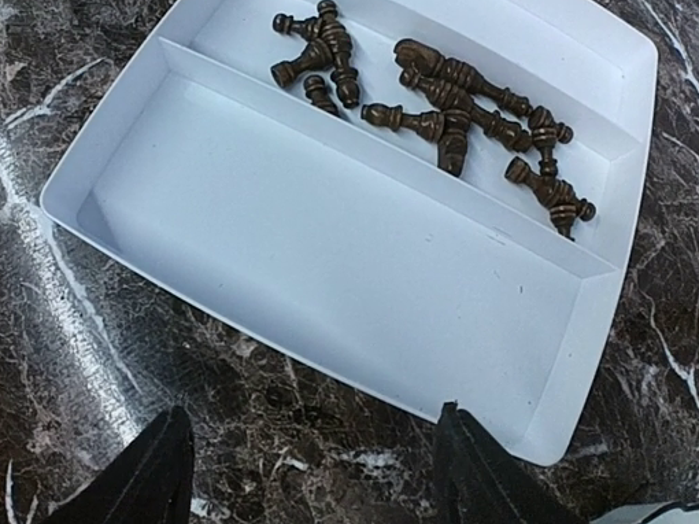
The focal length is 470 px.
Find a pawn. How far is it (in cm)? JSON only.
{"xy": [314, 58], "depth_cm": 24.4}
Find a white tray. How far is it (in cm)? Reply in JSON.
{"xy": [429, 288], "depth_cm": 22.2}
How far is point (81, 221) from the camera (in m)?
0.220
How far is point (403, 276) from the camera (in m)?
0.223
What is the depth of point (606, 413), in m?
0.210
